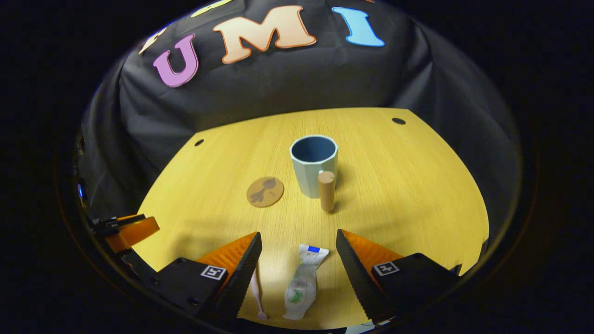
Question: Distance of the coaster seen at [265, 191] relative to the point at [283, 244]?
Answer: My estimate is 13.1 centimetres.

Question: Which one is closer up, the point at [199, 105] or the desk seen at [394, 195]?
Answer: The desk seen at [394, 195] sits closer.

